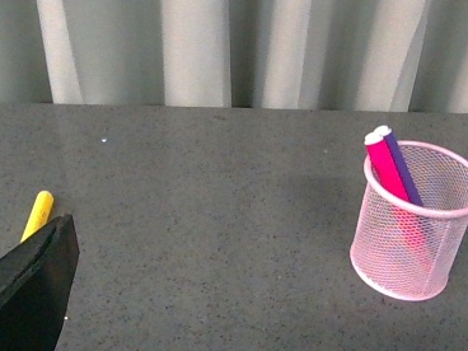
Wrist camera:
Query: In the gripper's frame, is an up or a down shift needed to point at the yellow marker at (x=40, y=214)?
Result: You'd move down.
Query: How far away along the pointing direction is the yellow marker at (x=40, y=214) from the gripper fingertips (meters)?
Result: About 0.282 meters, forward only.
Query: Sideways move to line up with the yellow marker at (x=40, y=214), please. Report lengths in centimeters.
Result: Probably 18.1 centimeters to the left.
